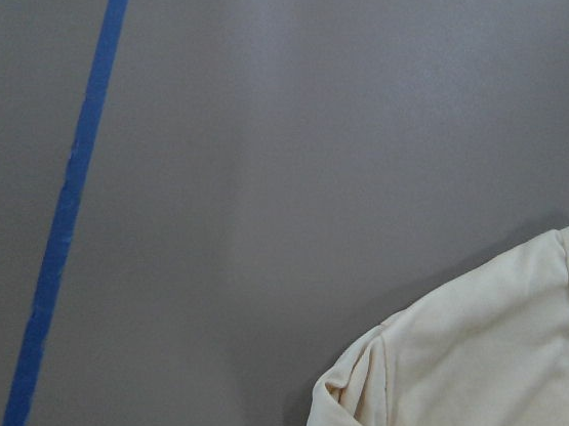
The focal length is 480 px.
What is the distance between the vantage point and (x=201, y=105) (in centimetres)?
25.4

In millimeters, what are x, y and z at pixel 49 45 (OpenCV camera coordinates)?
(-120, -86, 250)

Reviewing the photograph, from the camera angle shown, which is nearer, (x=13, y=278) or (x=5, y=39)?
(x=13, y=278)

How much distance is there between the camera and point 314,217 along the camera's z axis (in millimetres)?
249

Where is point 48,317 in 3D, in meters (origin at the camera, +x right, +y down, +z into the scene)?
(-0.108, 0.048, 0.220)

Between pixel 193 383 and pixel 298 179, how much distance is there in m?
0.114

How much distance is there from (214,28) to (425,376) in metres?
0.216

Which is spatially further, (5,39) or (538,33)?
(538,33)

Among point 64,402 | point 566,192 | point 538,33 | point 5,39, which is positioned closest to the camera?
point 64,402

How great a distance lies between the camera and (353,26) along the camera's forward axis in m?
0.278

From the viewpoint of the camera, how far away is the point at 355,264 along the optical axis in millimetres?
247

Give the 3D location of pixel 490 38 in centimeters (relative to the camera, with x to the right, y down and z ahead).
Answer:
(12.6, -10.7, 29.0)

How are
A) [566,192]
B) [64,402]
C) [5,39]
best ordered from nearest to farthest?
1. [64,402]
2. [5,39]
3. [566,192]

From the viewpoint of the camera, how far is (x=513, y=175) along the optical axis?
27.2 centimetres

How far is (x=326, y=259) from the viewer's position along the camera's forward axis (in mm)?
245

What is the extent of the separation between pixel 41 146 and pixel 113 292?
8.0 cm

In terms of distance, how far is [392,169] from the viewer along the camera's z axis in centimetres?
26.2

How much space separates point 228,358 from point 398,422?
8.8 cm

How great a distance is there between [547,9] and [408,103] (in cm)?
12.2

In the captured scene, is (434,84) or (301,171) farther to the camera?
(434,84)

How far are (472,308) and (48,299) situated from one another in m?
0.209

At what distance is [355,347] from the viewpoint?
23.3cm

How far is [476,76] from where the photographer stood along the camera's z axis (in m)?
0.283
